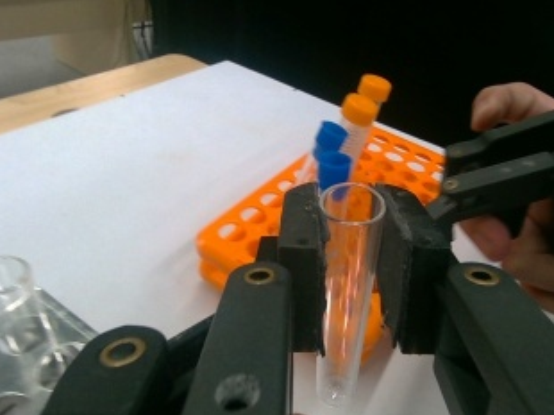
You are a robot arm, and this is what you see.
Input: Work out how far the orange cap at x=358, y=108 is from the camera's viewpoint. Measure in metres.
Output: 0.231 metres
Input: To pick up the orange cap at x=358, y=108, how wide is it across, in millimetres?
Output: 20 millimetres
